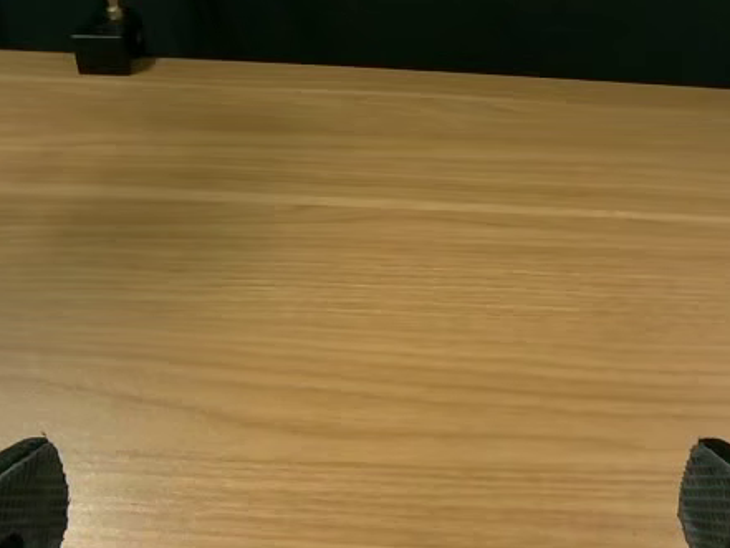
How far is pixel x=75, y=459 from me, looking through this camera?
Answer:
10.3 in.
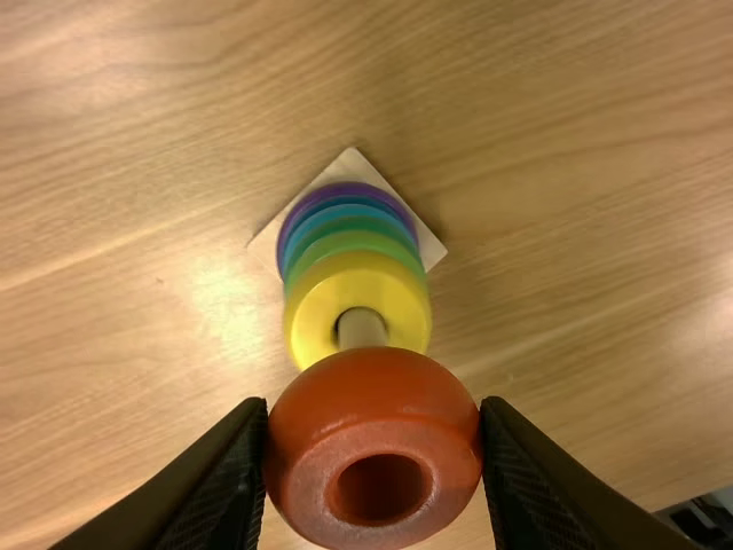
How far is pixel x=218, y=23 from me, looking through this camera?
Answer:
9.3 in.
